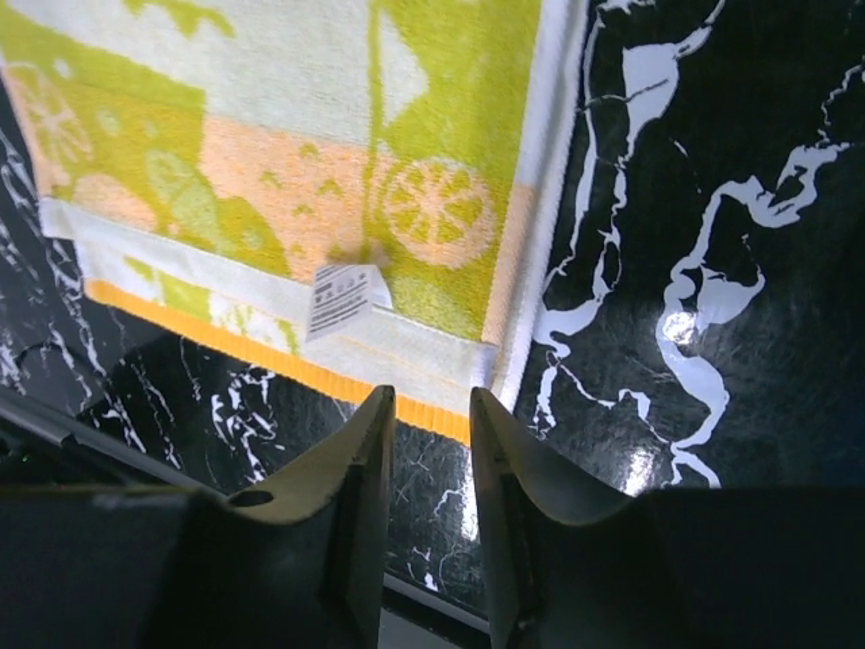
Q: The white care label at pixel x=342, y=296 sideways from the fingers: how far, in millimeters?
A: left by 32 mm
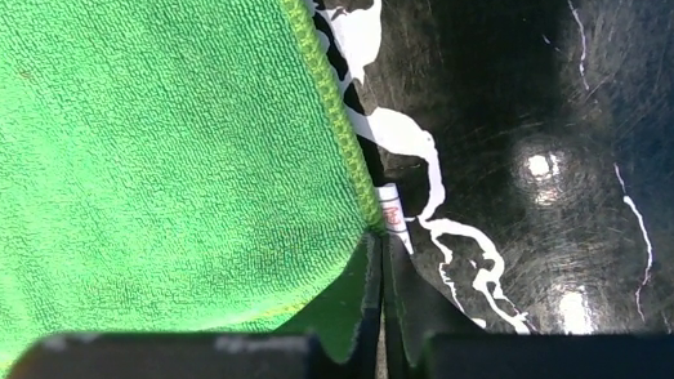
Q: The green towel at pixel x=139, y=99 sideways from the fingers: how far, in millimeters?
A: left by 67 mm
